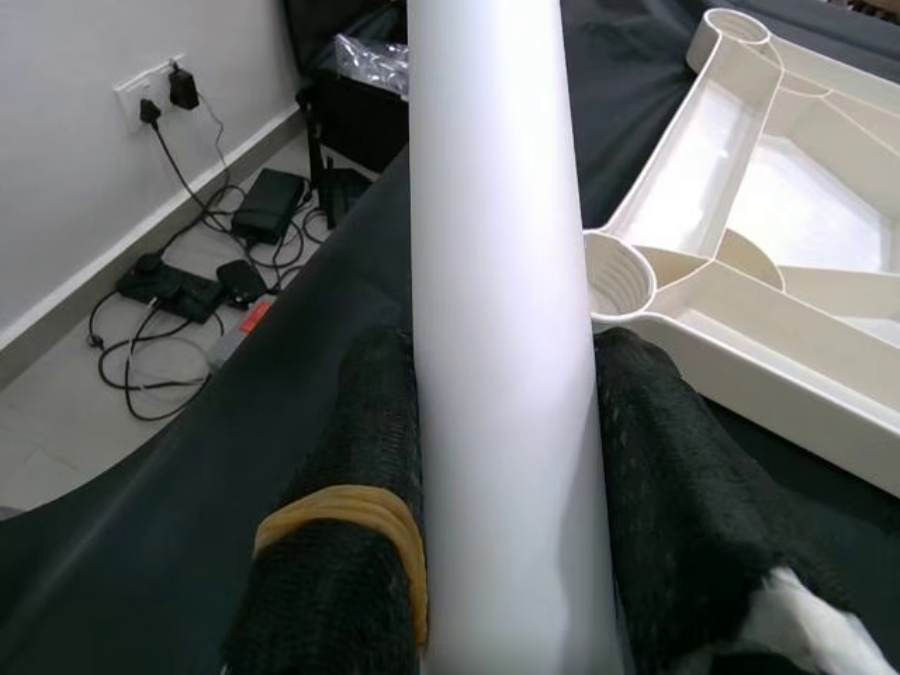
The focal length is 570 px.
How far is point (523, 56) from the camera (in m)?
0.094
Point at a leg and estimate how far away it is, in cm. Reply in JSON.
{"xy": [499, 324], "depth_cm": 8.0}
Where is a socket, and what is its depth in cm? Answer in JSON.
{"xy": [619, 274], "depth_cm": 24.9}
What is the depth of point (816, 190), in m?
0.364
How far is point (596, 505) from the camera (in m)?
0.075
